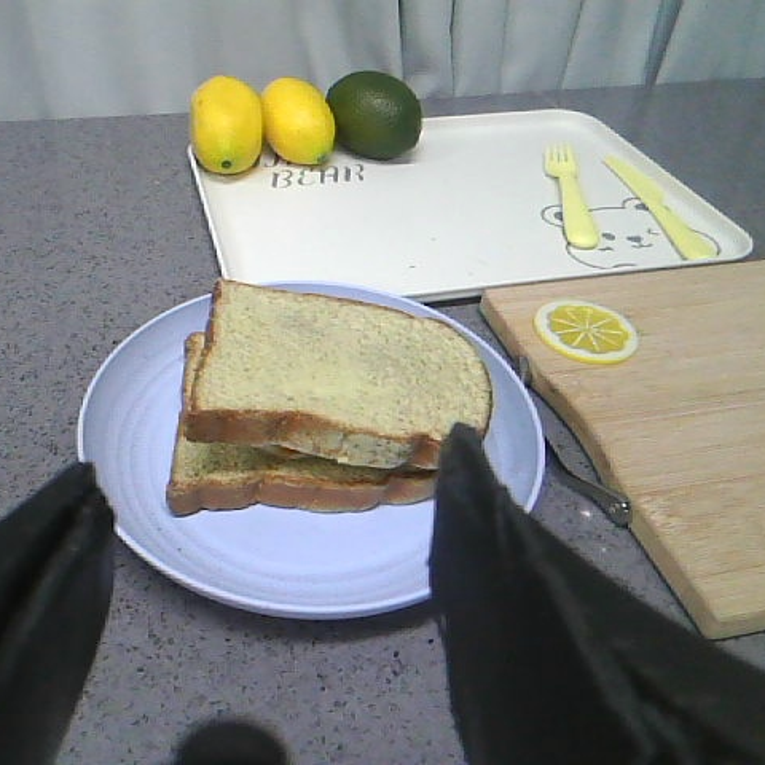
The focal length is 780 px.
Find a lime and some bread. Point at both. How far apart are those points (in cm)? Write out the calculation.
Lime: at (376, 112), depth ≈ 63.8 cm
Bread: at (335, 378), depth ≈ 36.6 cm
Offset in the image plane ≈ 21.2 cm
Depth offset = 63.8 − 36.6 = 27.2 cm
Straight-line distance = √(offset in the image plane² + depth offset²) = √(21.2² + 27.2²) = 34.5 cm
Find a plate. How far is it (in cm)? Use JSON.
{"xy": [278, 561], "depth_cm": 35.2}
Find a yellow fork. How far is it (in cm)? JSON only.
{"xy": [561, 163], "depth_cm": 66.0}
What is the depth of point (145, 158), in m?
0.675
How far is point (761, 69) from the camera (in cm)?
87.0
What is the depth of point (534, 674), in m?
0.085
